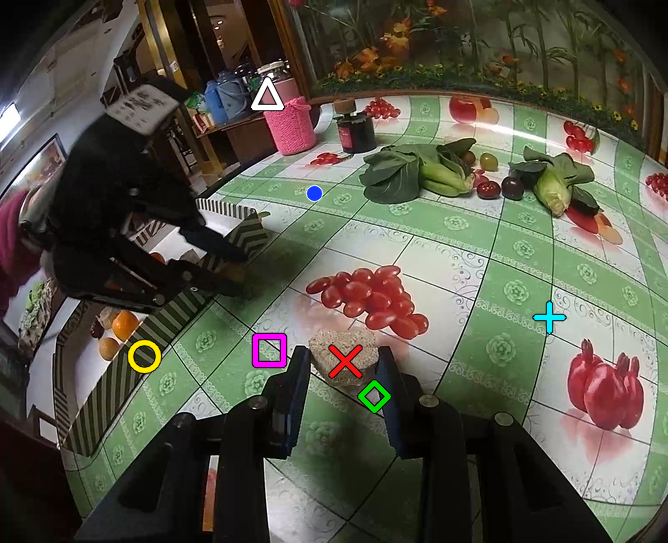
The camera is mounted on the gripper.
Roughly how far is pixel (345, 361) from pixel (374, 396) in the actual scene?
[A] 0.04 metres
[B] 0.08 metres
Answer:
A
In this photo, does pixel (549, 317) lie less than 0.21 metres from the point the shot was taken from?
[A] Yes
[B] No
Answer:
A
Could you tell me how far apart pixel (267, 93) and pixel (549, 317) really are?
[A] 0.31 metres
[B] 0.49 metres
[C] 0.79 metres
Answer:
B
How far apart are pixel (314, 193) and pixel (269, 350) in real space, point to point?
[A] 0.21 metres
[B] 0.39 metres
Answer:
A
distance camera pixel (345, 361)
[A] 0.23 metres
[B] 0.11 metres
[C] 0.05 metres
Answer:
B
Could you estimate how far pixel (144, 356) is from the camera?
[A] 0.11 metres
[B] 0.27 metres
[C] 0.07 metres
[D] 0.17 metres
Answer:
D
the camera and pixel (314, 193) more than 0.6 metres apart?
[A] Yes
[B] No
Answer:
B
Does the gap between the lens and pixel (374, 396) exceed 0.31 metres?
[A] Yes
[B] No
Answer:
B
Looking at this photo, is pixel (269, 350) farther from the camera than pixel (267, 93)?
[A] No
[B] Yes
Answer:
A
